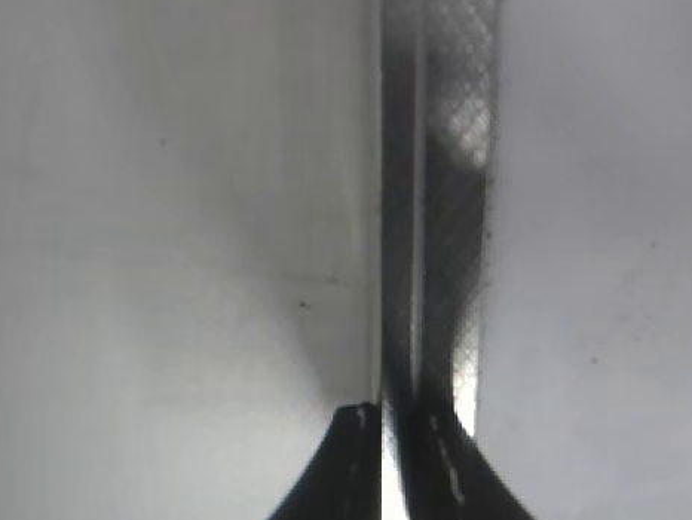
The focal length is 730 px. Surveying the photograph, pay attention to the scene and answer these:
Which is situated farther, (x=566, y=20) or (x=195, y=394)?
(x=195, y=394)

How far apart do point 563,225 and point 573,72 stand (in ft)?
0.077

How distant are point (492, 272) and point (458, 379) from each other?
0.066 ft

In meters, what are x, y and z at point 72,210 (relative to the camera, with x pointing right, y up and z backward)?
(-0.041, 0.007, -0.112)

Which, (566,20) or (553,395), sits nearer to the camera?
(566,20)

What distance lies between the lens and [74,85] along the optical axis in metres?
0.105

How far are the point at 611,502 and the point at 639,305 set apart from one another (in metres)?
0.041

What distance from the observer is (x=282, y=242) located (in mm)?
114

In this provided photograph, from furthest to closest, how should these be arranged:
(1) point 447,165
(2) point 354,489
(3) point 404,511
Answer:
1. (3) point 404,511
2. (1) point 447,165
3. (2) point 354,489

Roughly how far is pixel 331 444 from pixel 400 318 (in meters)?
0.026

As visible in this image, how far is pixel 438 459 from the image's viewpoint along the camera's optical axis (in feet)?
0.316

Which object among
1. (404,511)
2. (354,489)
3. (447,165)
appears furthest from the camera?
(404,511)

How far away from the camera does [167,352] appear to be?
12.1cm

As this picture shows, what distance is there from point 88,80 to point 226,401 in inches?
2.17

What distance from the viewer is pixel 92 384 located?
122mm

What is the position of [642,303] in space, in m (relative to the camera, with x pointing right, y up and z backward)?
(0.049, -0.007, -0.120)

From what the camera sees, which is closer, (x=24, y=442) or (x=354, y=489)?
(x=354, y=489)

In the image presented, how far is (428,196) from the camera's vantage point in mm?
111

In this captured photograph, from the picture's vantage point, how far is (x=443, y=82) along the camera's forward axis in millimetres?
105

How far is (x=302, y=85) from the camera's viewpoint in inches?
4.15

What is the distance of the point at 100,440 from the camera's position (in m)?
0.126

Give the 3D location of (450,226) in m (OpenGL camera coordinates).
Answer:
(0.016, 0.005, -0.113)

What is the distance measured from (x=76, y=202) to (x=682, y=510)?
0.120 m
